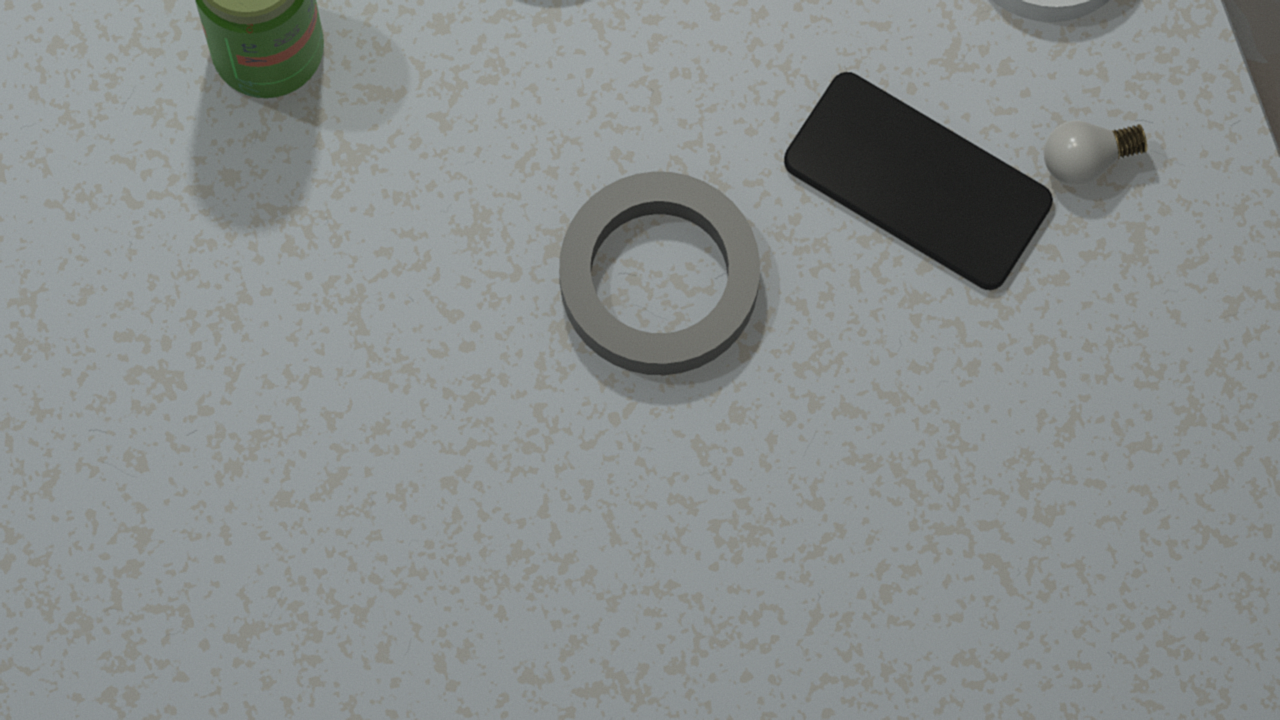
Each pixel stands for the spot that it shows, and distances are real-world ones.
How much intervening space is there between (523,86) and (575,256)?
114 millimetres

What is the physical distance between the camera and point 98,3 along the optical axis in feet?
7.32

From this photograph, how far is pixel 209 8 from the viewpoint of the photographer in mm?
2105

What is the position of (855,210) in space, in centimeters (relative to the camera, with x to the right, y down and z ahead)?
(12.0, -8.3, 219.4)

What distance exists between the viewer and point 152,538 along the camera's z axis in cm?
214.7

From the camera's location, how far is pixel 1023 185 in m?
2.20

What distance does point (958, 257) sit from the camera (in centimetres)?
218.4

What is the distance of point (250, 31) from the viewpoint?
6.923 ft

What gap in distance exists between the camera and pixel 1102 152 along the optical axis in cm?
217.7

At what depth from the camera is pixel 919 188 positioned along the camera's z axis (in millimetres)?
2195

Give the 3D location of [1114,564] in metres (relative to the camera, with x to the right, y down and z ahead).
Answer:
(0.258, 0.111, 2.145)

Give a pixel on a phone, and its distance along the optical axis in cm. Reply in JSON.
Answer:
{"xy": [918, 180], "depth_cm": 219.6}

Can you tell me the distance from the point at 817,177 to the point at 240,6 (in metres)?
0.34

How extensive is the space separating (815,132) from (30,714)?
53.7 centimetres

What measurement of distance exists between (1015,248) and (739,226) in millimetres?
154
